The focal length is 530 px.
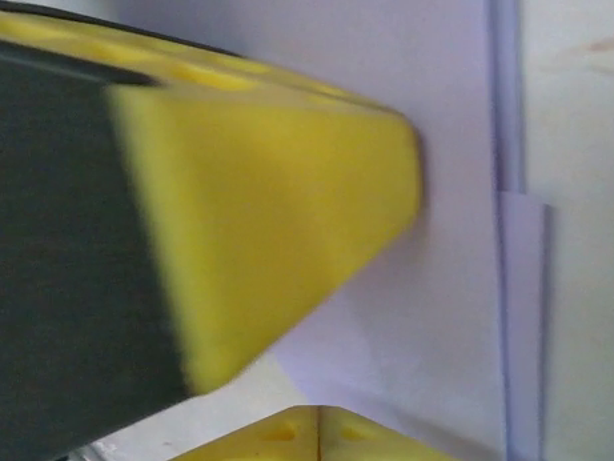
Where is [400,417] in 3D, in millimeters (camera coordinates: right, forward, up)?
(18, 99, -36)

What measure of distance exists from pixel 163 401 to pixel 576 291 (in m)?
0.054

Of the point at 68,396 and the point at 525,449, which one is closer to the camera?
the point at 68,396

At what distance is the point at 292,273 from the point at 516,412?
45mm

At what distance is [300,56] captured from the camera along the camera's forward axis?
88mm

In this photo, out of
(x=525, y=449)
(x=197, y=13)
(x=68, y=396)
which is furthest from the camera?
(x=197, y=13)

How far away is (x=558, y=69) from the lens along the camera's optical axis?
0.061m

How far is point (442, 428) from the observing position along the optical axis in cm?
9.1

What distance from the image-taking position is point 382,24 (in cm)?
7.5

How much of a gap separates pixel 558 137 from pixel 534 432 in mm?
45

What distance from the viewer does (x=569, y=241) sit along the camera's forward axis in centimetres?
6.6

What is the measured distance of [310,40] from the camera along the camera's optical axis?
0.086m

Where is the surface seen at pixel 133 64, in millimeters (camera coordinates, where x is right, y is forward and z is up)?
(-22, 68, 21)

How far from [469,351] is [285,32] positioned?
2.38 inches

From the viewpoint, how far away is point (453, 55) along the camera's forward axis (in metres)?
0.069

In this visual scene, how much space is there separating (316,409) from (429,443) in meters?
0.024

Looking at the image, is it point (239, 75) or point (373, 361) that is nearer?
point (239, 75)

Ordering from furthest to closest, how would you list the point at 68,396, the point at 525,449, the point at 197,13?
the point at 197,13, the point at 525,449, the point at 68,396

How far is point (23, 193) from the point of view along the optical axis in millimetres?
51

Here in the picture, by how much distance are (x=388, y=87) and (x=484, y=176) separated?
20mm

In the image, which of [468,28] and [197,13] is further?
[197,13]

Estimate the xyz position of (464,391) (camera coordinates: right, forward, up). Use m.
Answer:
(0.026, 0.086, -0.027)

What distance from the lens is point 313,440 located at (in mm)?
76
